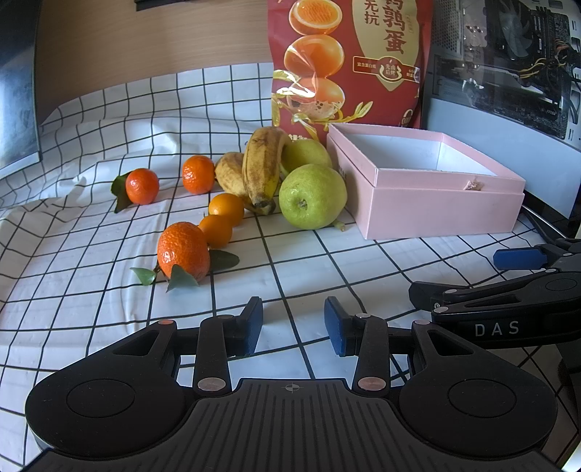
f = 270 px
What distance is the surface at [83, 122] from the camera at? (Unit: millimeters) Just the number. 326
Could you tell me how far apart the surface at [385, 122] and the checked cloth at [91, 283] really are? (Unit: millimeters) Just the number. 427
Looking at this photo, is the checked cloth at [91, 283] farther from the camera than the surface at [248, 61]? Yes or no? No.
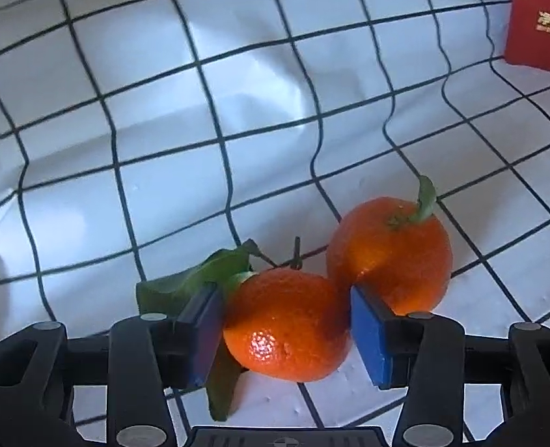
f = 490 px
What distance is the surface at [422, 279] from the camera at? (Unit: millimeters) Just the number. 168
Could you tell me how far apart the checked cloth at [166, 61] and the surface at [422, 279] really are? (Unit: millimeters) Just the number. 140
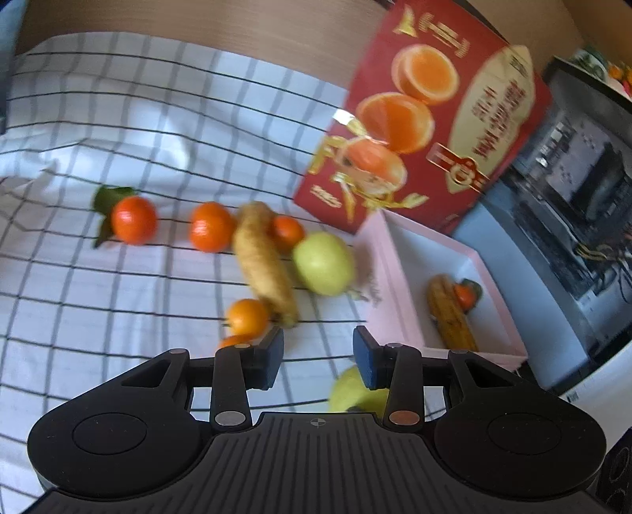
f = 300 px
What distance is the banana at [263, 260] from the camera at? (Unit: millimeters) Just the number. 254
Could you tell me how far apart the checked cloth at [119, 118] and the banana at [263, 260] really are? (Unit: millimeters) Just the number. 236
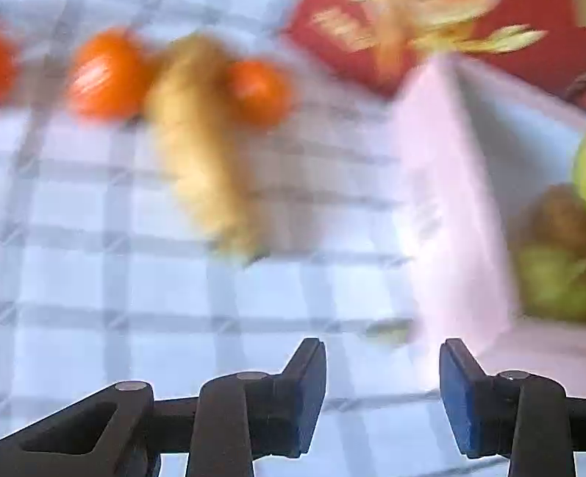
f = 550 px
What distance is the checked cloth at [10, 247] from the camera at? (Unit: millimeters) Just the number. 217
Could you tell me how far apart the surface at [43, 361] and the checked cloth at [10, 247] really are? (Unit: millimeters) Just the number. 54
